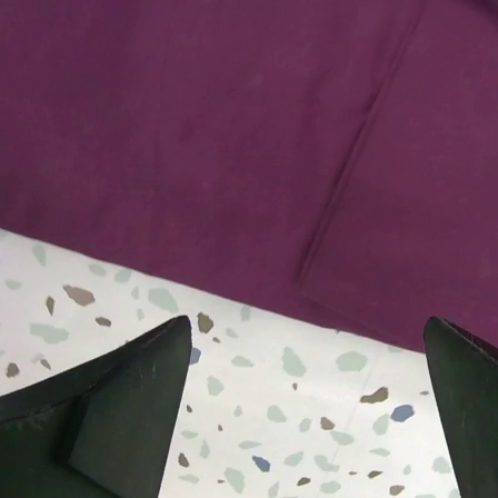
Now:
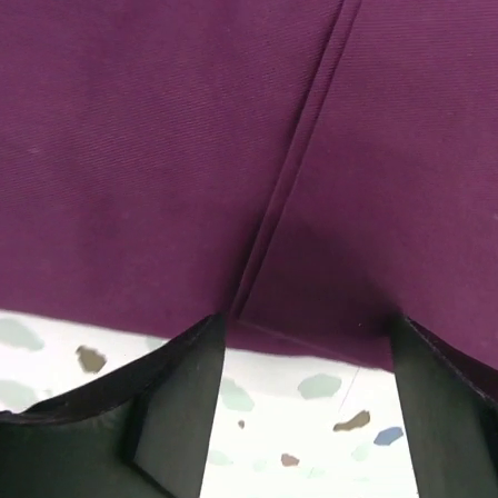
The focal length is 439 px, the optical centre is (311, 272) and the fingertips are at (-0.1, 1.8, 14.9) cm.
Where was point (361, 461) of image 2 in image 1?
[381, 435]
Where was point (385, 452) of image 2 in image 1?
[400, 428]
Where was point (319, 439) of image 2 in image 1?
[349, 408]
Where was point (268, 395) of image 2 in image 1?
[315, 364]
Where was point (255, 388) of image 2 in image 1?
[306, 358]
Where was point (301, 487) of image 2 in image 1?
[334, 452]
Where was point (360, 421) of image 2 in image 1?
[380, 396]
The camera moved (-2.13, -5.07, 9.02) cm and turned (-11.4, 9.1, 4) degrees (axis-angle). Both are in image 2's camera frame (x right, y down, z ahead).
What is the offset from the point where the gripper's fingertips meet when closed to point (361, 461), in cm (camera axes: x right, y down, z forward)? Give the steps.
In image 1: (381, 435)
Lens distortion: small
Corrected for the turn = (381, 435) rotated by (11.4, -9.1, -4) degrees = (316, 337)
Disparity in y = 337 - 461 = -124 px
Pixels from centre = 337 - 272 = 65 px
Depth = (focal length · move down - pixels from centre · move ahead) / disparity = (439 · (-5.07) - 65 · 9.02) / (-124) = (-2225.73 - 586.3) / (-124) = -2812.03 / (-124) = 22.7 cm
Right of the camera = (x - centre x) · depth / focal length = (361 - 311) · 22.7 / 439 = 2.6 cm
Down from the camera = (y - centre y) · depth / focal length = (461 - 272) · 22.7 / 439 = 9.8 cm
Offset = (right, down, depth) - fingertips = (2.6, 9.8, 22.7) - (-0.1, 1.8, 14.9) = (2.7, 8.0, 7.8) cm
Between the fingers? no
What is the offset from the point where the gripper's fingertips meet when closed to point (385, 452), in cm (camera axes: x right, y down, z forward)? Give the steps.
In image 1: (400, 428)
Lens distortion: small
Corrected for the turn = (400, 428) rotated by (11.4, -9.1, -4) degrees = (333, 329)
Disparity in y = 329 - 452 = -123 px
Pixels from centre = 329 - 272 = 57 px
Depth = (focal length · move down - pixels from centre · move ahead) / disparity = (439 · (-5.07) - 57 · 9.02) / (-123) = (-2225.73 - 514.14) / (-123) = -2739.87 / (-123) = 22.3 cm
Right of the camera = (x - centre x) · depth / focal length = (385 - 311) · 22.3 / 439 = 3.8 cm
Down from the camera = (y - centre y) · depth / focal length = (452 - 272) · 22.3 / 439 = 9.1 cm
Offset = (right, down, depth) - fingertips = (3.8, 9.1, 22.3) - (-0.1, 1.8, 14.9) = (3.9, 7.3, 7.4) cm
Between the fingers? no
